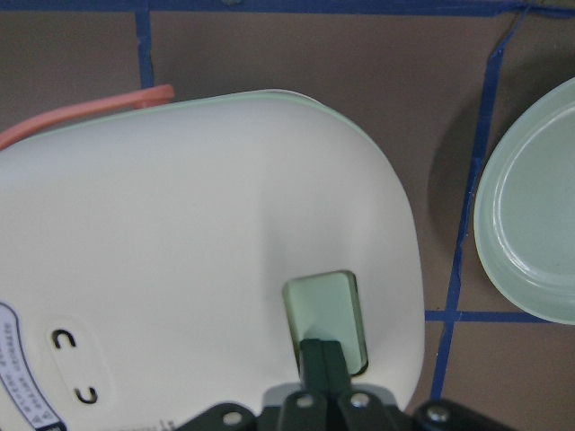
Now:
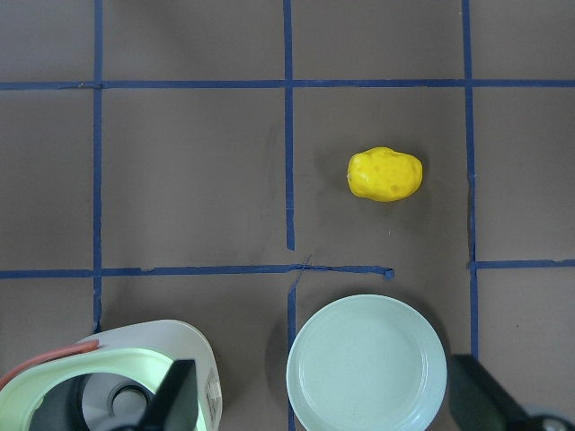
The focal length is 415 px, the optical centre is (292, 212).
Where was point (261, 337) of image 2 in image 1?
[429, 136]
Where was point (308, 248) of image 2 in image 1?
out of view
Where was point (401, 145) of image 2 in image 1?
out of view
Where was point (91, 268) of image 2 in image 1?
out of view
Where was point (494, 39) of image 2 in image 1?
out of view
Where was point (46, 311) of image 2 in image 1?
[58, 74]
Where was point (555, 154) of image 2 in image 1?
out of view
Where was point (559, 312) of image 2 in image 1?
out of view
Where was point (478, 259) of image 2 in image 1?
out of view
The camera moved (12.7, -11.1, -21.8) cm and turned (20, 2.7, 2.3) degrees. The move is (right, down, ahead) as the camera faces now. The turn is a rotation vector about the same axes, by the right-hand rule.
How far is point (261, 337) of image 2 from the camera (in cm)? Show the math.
Same point in image 1: (429, 136)
Lens distortion: small
Corrected for the turn = (429, 136) rotated by (-20, -2.7, -2.3) degrees = (407, 277)
Shift in x = 407 - 261 = 146 px
Pixels from centre = 407 - 292 = 115 px
Depth = (focal length * move right - pixels from centre * move ahead) / shift = (415 * 12.7 - 115 * (-21.8)) / 146 = (5270.5 - (-2507)) / 146 = 7777.5 / 146 = 53.3 cm
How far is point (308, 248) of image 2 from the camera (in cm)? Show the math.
Same point in image 1: out of view, so can't triangulate
Depth by eye ≈ 53.7 cm
